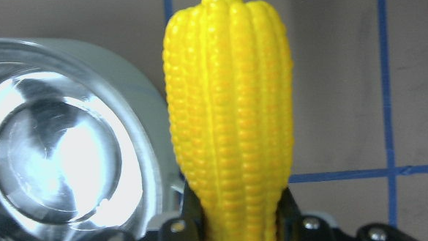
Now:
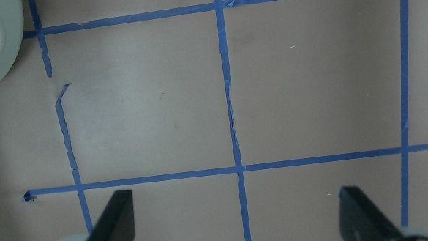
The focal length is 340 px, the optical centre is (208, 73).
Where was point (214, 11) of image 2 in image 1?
[384, 177]
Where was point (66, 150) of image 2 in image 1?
out of view
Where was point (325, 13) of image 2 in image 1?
out of view
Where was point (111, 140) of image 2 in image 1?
out of view
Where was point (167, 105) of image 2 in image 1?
out of view
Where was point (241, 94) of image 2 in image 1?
out of view
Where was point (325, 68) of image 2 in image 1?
out of view
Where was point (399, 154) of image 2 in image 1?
out of view
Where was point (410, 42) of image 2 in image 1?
out of view
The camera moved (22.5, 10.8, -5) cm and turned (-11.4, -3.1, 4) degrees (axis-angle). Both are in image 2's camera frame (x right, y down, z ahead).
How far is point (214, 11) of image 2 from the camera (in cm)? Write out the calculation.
Same point in image 1: (384, 177)
Lens distortion: small
Corrected for the turn = (384, 177) rotated by (11.4, 3.1, -4) degrees = (406, 96)
Disparity in x = 406 - 214 = 192 px
Pixels from centre = 406 - 208 = 198 px
Depth = (focal length * move right - pixels from centre * move ahead) / disparity = (340 * 22.5 - 198 * (-5)) / 192 = (7650 - (-990)) / 192 = 8640 / 192 = 45.0 cm
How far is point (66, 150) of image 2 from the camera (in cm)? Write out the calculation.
Same point in image 1: out of view, so can't triangulate
Estimated depth ≈ 50.4 cm
